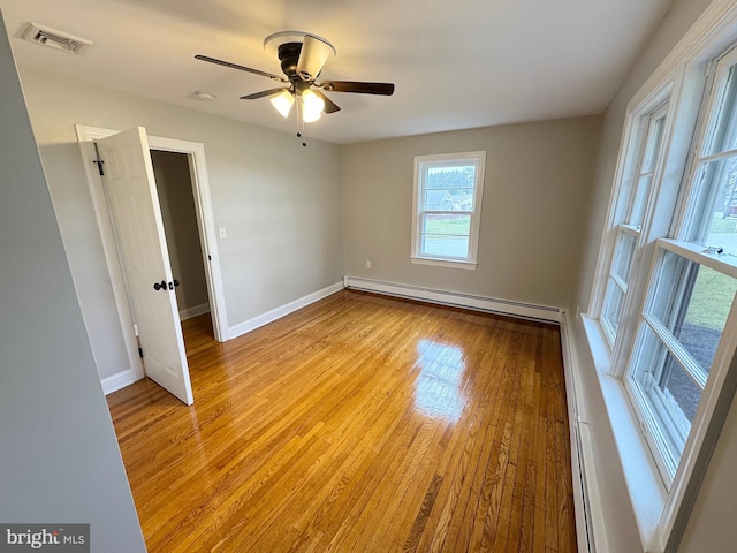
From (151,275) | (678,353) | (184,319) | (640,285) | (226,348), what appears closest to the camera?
(678,353)

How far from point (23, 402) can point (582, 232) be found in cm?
412

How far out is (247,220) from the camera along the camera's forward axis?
328 cm

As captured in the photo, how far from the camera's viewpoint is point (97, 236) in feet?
7.18

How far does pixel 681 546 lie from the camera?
2.33ft

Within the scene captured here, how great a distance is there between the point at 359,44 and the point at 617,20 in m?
1.27

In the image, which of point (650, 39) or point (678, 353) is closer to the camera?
point (678, 353)

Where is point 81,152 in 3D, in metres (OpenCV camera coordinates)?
(-2.05, -0.88, 2.05)

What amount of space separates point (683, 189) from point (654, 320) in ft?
1.88

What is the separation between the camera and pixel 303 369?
8.76 feet

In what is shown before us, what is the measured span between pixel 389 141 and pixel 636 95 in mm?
2845

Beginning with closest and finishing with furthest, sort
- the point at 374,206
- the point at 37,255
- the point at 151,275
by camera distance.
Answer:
the point at 37,255 → the point at 151,275 → the point at 374,206

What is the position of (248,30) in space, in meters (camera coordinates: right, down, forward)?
(-0.61, -1.25, 1.46)

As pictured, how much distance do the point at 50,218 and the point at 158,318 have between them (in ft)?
6.04

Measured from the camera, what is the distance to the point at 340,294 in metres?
4.79

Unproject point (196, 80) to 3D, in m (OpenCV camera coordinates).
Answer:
(-1.22, -1.39, 2.03)

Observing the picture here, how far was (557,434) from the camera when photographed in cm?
191

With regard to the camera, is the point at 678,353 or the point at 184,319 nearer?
the point at 678,353

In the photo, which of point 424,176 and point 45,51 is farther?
point 424,176

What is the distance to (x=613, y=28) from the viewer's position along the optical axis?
1441 mm

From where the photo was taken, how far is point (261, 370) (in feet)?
8.70

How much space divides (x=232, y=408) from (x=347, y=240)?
10.6 ft

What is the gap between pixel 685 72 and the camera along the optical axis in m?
1.13
